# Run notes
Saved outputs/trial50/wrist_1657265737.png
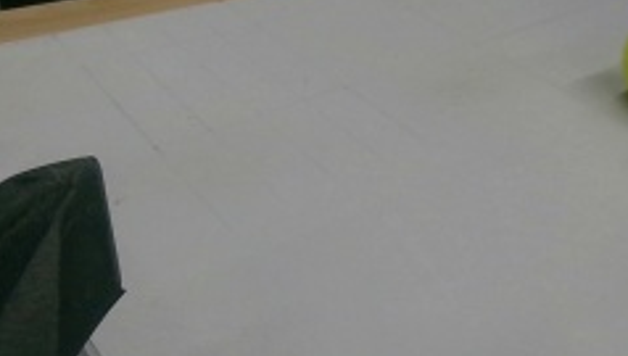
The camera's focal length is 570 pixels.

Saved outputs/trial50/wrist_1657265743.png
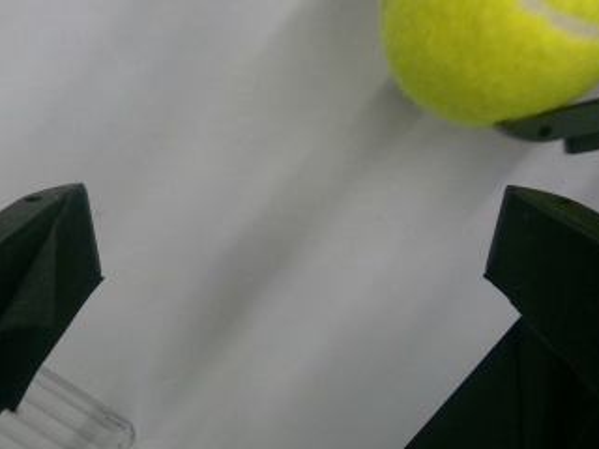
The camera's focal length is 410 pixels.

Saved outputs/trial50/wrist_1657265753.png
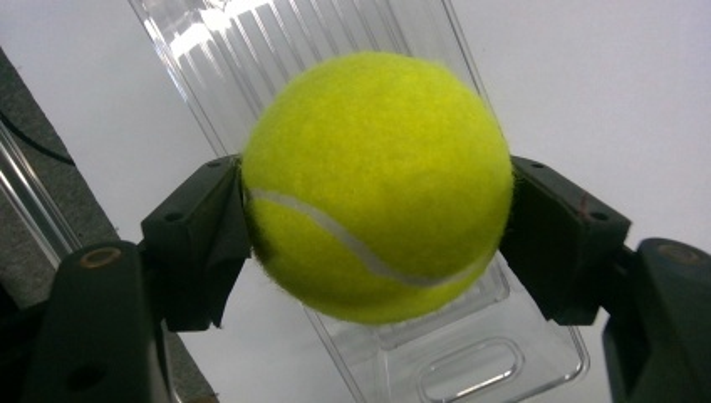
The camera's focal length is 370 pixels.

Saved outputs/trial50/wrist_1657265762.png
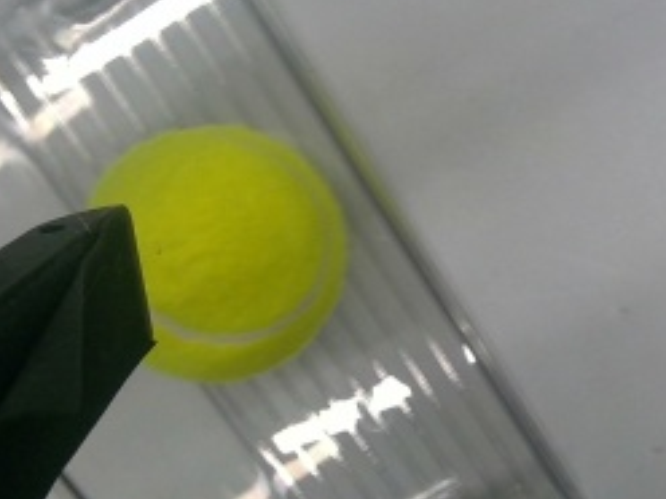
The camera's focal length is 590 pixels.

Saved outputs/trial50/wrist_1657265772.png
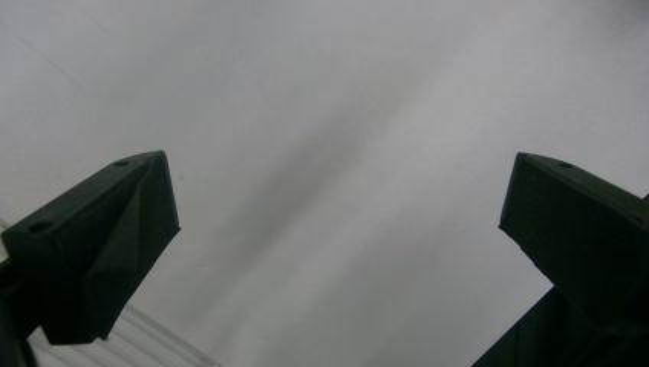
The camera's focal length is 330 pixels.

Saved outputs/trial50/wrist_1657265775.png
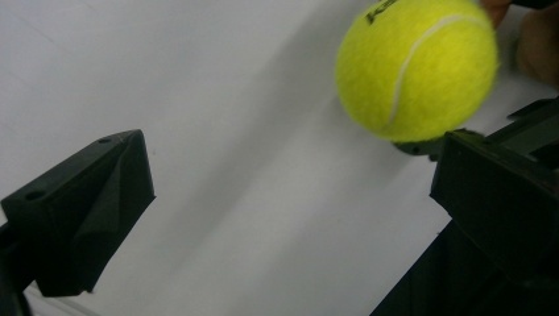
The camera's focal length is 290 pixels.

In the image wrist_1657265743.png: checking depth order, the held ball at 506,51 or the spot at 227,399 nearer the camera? held ball at 506,51
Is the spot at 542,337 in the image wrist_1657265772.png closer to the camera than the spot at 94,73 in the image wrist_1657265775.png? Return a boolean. false
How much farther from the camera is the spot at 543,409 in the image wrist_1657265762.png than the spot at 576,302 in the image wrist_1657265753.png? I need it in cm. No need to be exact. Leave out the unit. 12
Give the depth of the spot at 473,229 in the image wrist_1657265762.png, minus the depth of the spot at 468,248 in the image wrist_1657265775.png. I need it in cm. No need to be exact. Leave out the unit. -3
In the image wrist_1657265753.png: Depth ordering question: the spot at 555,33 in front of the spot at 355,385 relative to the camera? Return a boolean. true
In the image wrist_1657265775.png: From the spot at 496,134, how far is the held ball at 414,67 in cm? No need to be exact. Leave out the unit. 6
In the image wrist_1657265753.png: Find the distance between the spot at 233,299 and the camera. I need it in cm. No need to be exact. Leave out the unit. 23
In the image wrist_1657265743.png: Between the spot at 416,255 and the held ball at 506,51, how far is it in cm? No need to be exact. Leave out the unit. 11
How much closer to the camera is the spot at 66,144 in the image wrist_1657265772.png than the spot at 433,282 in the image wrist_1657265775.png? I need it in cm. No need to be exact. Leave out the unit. 6
